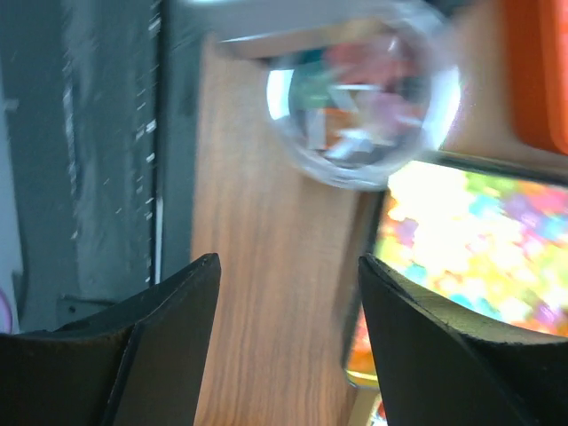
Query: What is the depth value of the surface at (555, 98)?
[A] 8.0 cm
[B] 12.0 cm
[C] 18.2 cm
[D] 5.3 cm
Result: [C] 18.2 cm
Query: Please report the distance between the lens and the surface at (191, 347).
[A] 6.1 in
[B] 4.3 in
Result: [B] 4.3 in
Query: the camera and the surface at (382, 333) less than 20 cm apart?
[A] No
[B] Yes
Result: [B] Yes
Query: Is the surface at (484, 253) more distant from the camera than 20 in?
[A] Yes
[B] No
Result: [B] No
